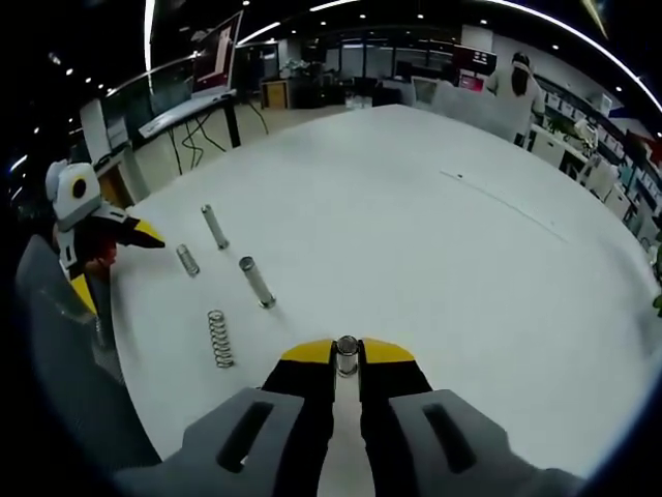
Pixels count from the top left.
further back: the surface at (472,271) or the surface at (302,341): surface at (472,271)
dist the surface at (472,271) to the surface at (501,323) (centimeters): 6.8
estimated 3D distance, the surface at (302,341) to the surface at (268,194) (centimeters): 23.6
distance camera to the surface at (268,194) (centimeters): 32.2
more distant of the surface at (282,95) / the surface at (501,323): surface at (282,95)
